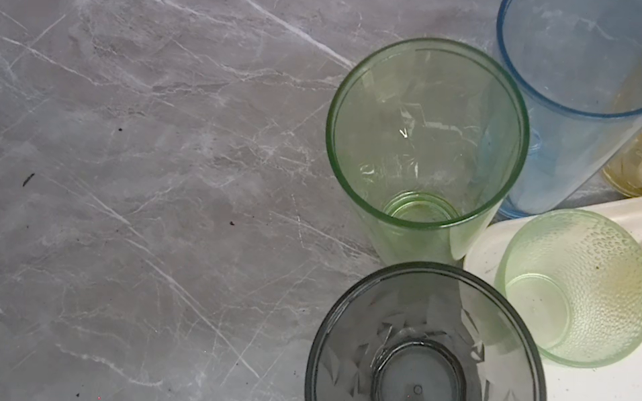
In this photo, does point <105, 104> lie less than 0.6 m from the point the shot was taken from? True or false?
true

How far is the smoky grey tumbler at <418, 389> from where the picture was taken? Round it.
Roughly 0.27 m.

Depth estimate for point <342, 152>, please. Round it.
Somewhere near 0.20 m.

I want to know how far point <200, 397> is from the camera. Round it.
About 0.30 m.

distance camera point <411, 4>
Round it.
That's 0.39 m.

